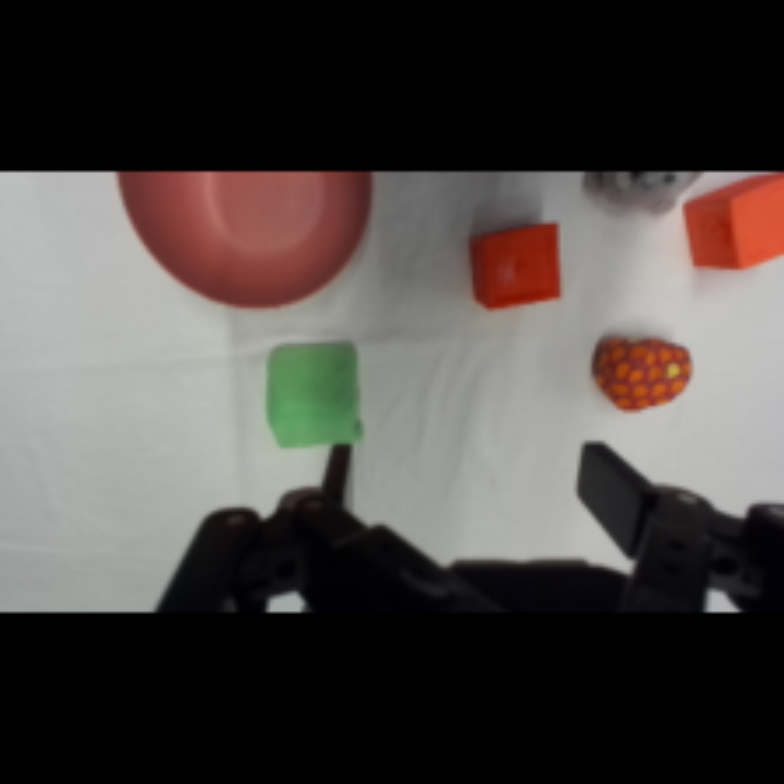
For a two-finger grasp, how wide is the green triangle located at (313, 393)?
approx. 7.7 cm
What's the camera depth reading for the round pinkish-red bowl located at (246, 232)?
approx. 35.5 cm
